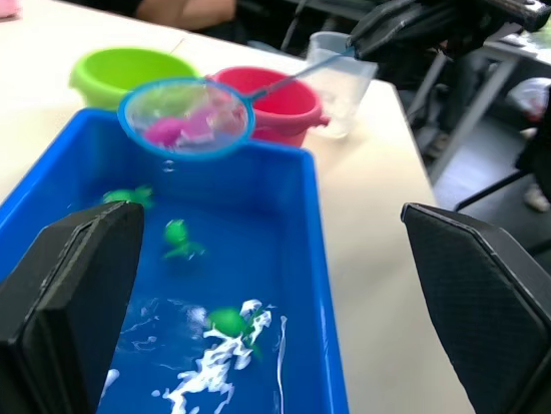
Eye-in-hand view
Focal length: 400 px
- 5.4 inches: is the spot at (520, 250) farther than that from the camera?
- no
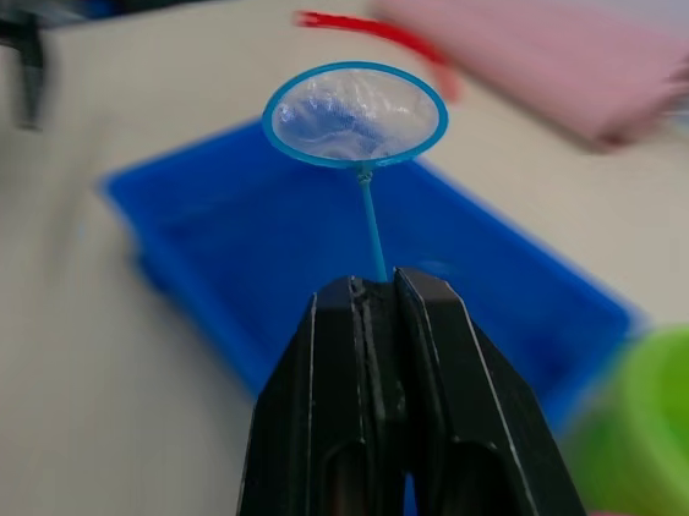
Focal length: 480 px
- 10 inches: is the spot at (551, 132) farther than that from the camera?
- yes
